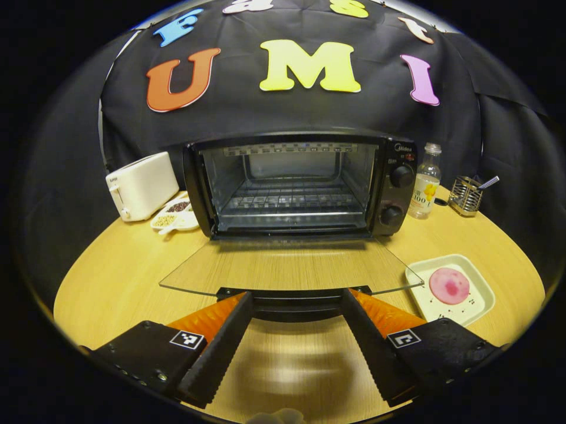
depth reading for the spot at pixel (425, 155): 0.28 meters
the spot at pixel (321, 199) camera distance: 0.34 meters
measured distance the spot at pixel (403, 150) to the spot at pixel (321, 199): 0.18 meters
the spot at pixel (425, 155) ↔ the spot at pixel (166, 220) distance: 0.57 meters
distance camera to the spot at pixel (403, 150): 0.19 meters
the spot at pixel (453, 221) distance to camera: 0.30 meters
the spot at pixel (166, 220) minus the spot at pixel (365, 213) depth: 0.11 meters
